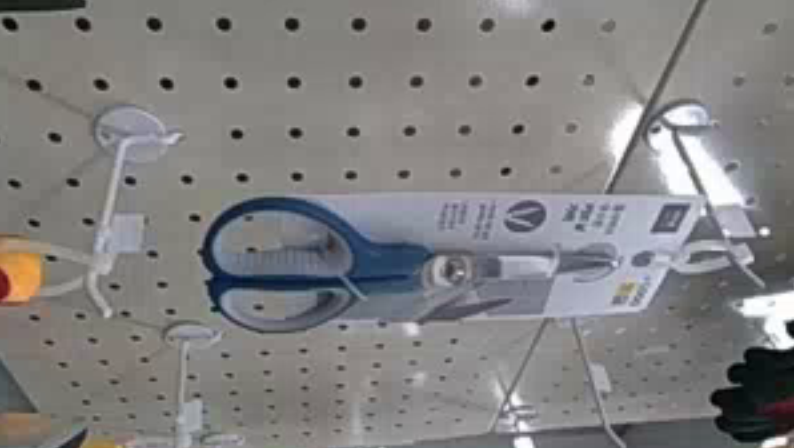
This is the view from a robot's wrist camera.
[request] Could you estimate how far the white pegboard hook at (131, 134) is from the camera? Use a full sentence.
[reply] Relative to the camera, the white pegboard hook at (131, 134) sits at a depth of 27.8 cm.
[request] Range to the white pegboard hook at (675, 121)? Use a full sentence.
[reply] The white pegboard hook at (675, 121) appears at a camera distance of 30.8 cm.
